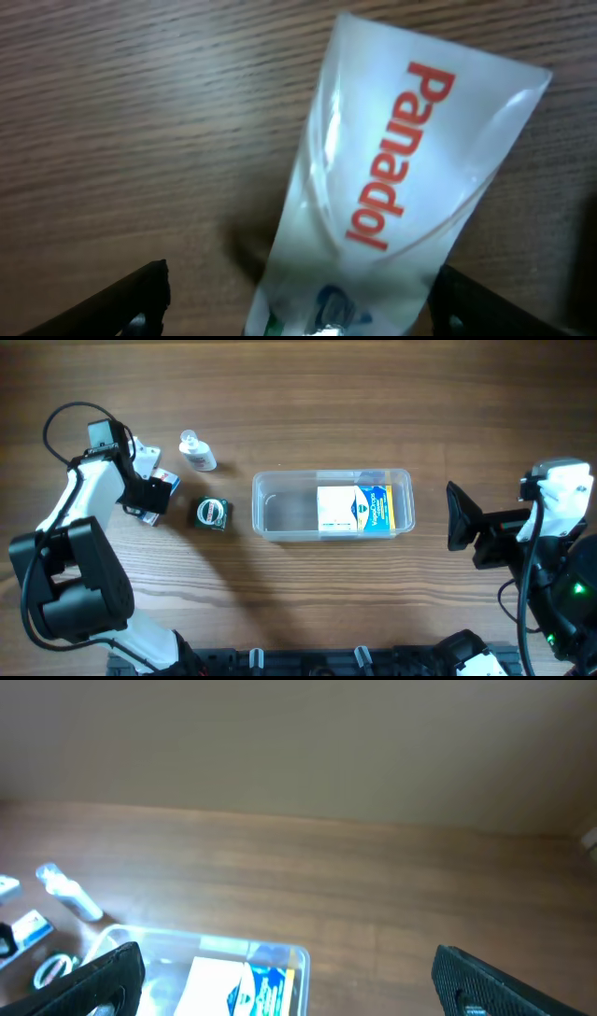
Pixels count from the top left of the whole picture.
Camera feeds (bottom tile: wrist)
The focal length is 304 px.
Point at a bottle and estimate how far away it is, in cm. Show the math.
Position in the image: (67, 892)
Edge pixels: (39, 867), (100, 919)
Size in the image = √((100 − 39)² + (919 − 867)²) = 80 px
Real size ≈ 13.9 cm
Depth = focal length × real size ÷ size in the image = 304 × 13.9 ÷ 80 = 52.8 cm
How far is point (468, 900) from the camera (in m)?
0.59
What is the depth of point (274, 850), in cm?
69.9
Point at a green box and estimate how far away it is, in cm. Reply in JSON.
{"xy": [52, 969], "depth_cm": 48.9}
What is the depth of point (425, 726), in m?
0.56
